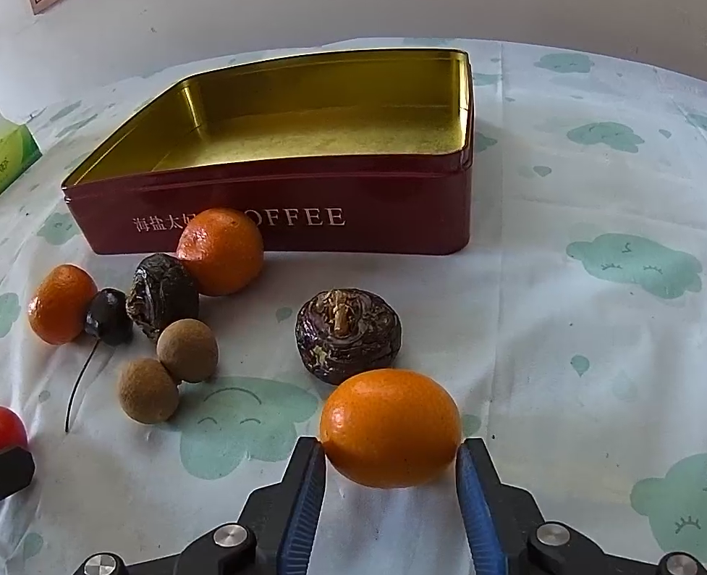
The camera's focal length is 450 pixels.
Input: Order the small oval orange citrus fruit at [389, 426] and pixel [254, 171] by distance to the camera: which is closest?
Output: The small oval orange citrus fruit at [389, 426].
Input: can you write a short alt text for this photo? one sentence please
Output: a robot gripper reaches over a cloud-patterned cloth scattered with fruit in front of an open dark red tin.
Input: Checking: how far is pixel [95, 299] from my camera right now in centimeters?
Output: 18.8 centimetres.
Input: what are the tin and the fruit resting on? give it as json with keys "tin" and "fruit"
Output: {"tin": "cloud-patterned cloth", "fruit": "cloud-patterned cloth"}
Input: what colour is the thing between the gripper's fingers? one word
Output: orange
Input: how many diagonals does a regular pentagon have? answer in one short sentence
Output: a regular pentagon has five diagonals.
